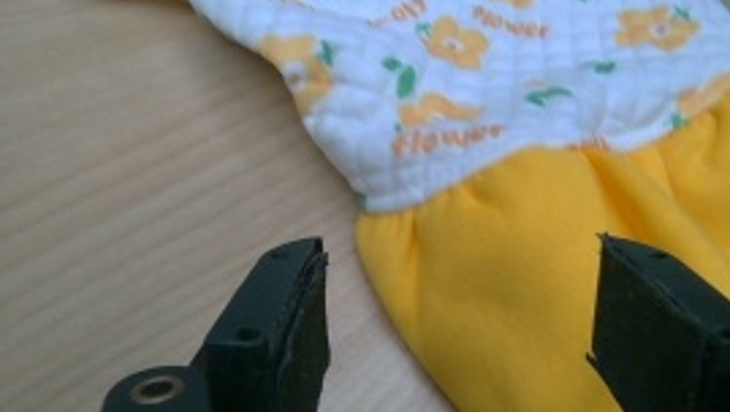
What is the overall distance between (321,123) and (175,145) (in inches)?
2.02

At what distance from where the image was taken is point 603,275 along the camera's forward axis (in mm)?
94

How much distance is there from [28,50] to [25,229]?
80 millimetres

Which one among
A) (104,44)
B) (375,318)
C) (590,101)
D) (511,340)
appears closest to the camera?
(511,340)

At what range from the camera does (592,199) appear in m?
0.15

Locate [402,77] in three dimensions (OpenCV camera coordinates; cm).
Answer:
(1.3, -4.1, 19.3)

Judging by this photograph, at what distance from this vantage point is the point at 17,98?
20.8cm

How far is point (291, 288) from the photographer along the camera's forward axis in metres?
0.09

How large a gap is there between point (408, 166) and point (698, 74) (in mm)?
108

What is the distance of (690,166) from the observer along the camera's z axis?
0.18 metres

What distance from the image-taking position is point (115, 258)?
0.17 m

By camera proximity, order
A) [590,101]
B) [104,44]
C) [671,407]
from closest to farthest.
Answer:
1. [671,407]
2. [590,101]
3. [104,44]

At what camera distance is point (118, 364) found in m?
0.15

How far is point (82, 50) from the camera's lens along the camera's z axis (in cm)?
22.4

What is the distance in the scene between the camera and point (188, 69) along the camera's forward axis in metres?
0.22

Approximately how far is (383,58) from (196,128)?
67mm

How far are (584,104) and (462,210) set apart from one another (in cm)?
6.1

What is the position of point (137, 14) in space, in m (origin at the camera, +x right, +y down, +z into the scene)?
(-0.087, -0.073, 0.237)

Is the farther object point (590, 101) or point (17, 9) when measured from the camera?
point (17, 9)

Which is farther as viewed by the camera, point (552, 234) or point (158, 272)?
point (158, 272)

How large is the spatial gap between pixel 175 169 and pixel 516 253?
11.2 centimetres

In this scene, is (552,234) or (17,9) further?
(17,9)

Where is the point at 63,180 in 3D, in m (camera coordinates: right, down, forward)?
(-0.093, -0.008, 0.188)
